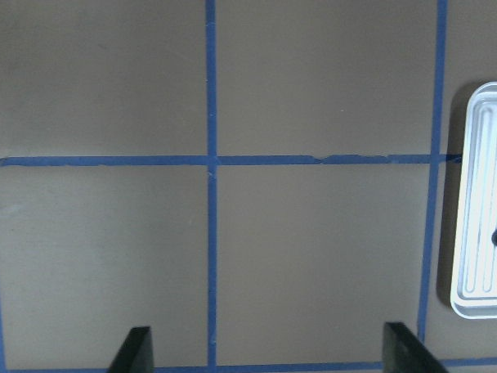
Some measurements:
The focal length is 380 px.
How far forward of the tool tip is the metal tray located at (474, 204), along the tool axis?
0.264 meters forward.
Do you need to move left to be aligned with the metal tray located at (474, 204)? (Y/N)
N
